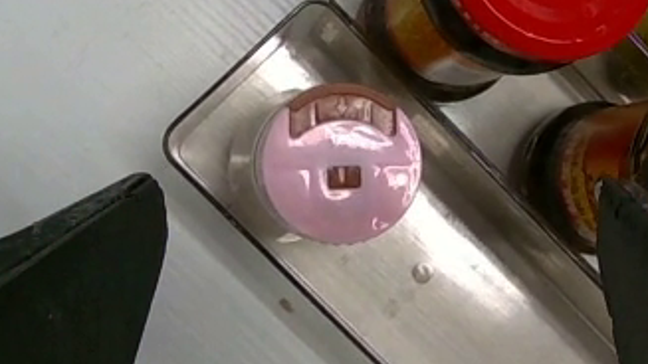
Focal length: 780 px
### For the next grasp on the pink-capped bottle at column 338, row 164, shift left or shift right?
left

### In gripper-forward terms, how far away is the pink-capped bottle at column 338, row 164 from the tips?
0.05 meters

